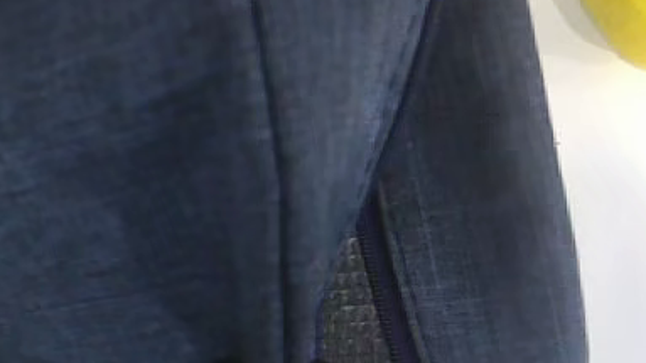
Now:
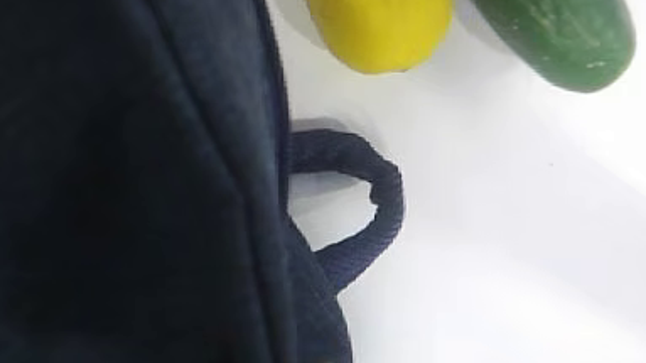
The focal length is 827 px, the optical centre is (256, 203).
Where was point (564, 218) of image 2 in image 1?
out of view
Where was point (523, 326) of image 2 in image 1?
out of view
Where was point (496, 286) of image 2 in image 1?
out of view
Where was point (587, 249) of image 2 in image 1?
out of view
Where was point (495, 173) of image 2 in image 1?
out of view
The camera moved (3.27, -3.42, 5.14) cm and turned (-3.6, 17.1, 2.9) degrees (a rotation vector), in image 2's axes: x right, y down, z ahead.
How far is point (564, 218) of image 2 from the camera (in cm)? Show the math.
Same point in image 1: out of view, so can't triangulate
Depth by eye ≈ 34.4 cm
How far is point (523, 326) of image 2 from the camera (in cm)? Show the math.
Same point in image 1: out of view, so can't triangulate
Depth by eye ≈ 34.3 cm
